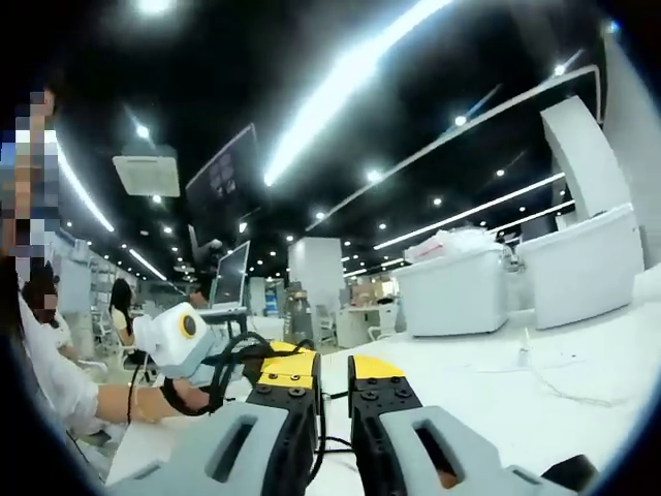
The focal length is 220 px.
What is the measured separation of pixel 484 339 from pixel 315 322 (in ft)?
14.92

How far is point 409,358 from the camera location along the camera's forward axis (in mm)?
530

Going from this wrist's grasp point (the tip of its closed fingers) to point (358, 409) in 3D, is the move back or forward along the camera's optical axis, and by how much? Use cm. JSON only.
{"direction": "back", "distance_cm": 6.9}

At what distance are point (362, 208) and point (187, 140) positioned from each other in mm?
3561

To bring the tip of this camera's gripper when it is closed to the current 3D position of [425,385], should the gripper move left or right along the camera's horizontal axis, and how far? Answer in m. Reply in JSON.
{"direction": "right", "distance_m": 0.146}

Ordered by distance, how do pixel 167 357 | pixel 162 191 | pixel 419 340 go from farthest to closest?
pixel 162 191 > pixel 419 340 > pixel 167 357

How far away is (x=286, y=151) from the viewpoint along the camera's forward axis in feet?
7.42

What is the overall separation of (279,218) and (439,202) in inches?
139.95

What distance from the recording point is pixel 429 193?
409.3 cm

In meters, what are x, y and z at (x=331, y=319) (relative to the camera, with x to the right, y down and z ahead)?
(-0.206, 1.559, 4.639)

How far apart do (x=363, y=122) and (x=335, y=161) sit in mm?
854

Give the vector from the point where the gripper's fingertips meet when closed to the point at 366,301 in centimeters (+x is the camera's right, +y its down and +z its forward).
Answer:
(51.2, 100.6, 421.4)

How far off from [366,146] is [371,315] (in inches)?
109.83

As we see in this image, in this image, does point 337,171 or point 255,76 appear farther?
point 337,171

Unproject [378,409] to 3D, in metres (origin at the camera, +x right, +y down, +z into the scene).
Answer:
(0.013, 0.053, 0.057)

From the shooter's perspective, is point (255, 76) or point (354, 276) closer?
point (255, 76)

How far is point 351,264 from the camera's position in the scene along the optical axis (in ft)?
19.40

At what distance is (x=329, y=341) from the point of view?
4.50 m

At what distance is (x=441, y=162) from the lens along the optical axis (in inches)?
125.26

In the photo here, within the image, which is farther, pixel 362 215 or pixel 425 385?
pixel 362 215

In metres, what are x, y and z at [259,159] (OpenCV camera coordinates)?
(-0.299, -0.331, 0.724)

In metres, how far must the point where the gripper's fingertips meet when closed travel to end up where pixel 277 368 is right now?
0.06

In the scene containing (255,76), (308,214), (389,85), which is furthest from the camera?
(308,214)

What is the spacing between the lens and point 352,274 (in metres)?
5.84

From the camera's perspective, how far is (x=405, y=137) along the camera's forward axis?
2648 mm

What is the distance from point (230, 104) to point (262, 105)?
35.5cm

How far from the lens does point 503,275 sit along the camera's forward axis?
0.59m
